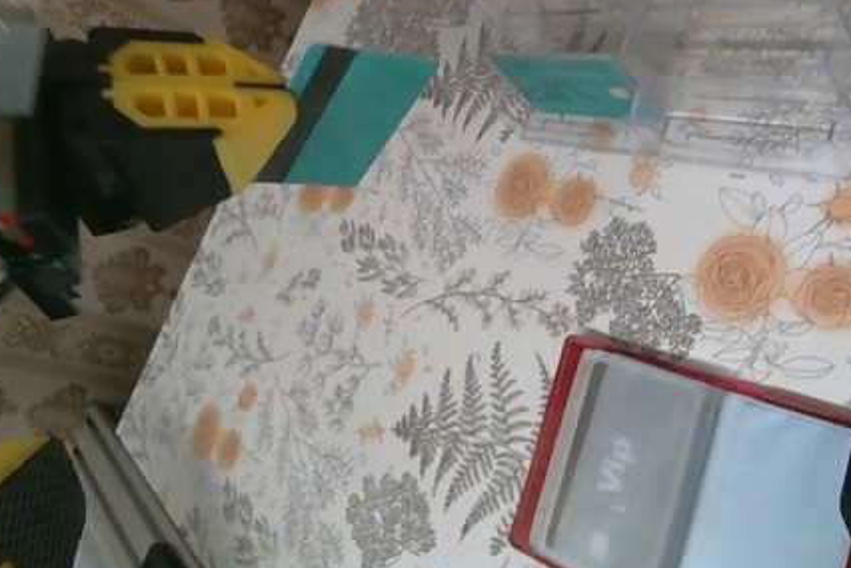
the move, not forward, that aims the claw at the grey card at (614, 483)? Right by 70 mm, down by 195 mm.
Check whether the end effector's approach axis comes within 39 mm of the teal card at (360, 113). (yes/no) No.
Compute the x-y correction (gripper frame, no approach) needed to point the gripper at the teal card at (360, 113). Left by 36 mm, down by 36 mm.
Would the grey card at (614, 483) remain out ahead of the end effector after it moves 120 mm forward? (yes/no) Yes.
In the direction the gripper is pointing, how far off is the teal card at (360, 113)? 214 mm.
